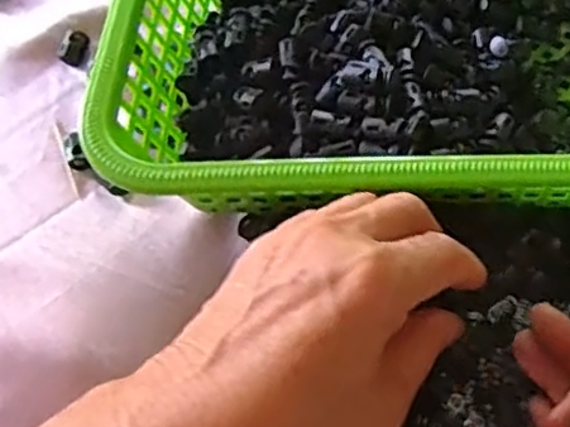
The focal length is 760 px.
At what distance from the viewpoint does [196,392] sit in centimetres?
24.0

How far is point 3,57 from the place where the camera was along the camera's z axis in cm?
48.7

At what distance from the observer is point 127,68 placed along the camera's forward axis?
37.1 cm

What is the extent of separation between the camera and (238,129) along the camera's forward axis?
38.7 centimetres

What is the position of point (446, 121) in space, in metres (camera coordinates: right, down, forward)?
(0.079, -0.045, 0.363)

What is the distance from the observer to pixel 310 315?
24.3 cm

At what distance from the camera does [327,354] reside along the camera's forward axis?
0.24m

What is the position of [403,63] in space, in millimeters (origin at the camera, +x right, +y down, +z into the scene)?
(61, -78, 386)

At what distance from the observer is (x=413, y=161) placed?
0.31 metres

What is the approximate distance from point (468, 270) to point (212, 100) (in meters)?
0.18

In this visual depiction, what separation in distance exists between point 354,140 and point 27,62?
0.23 meters

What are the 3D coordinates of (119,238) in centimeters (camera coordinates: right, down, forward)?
(-8.1, 1.1, 40.9)

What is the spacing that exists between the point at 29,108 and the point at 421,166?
0.842 feet

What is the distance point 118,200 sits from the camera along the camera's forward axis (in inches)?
16.76

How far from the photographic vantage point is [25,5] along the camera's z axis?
0.51 m
